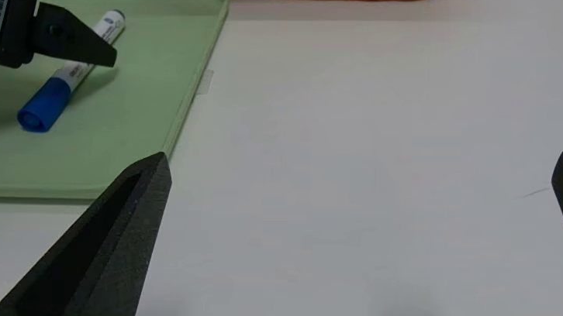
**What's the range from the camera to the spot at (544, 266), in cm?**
21.9 centimetres.

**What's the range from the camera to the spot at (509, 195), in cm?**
25.5 centimetres.

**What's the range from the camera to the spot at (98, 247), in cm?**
9.1 centimetres.

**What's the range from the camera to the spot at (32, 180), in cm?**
28.1 centimetres.

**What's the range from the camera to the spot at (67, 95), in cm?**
33.2 centimetres.

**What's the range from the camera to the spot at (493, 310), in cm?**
20.3 centimetres.

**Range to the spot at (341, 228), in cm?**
The depth is 24.4 centimetres.

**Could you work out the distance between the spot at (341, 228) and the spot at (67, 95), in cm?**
About 20.1 centimetres.

